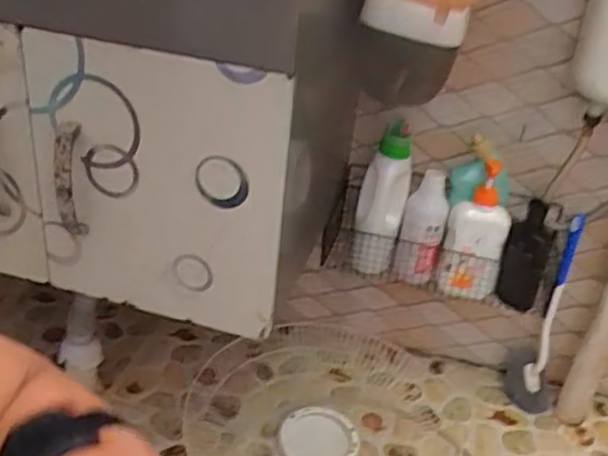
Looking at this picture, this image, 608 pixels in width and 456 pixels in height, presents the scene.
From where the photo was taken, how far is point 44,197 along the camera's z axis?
0.747 m

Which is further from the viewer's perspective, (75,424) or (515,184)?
(515,184)

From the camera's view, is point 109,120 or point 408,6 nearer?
point 109,120

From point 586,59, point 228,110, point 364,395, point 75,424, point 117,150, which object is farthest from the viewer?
point 364,395

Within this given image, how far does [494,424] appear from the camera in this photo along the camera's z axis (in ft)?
3.703

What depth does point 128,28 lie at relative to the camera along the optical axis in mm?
684

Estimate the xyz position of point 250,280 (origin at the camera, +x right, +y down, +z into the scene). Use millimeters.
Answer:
(-60, 59, 735)

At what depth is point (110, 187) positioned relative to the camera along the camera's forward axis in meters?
0.724

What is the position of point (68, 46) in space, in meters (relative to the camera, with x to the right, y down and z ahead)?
(-0.233, -0.180, 0.649)

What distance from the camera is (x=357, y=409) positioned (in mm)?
1124

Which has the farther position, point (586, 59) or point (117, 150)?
point (586, 59)

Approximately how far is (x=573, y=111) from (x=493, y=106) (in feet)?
0.381

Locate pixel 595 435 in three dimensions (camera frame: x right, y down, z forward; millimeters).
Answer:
(496, 354, 1114)

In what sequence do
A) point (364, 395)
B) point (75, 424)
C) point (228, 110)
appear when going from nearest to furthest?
point (75, 424) → point (228, 110) → point (364, 395)

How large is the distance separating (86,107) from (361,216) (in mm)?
534

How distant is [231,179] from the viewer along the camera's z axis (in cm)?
68.0

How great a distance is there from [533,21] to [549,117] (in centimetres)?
14.8

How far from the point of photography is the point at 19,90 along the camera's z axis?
2.277 feet

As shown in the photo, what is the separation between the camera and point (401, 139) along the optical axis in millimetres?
982

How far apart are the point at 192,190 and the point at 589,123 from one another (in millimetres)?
579

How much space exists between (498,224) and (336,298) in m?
0.400

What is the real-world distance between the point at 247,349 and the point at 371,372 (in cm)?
23.4

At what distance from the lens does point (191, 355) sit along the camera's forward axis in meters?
1.192
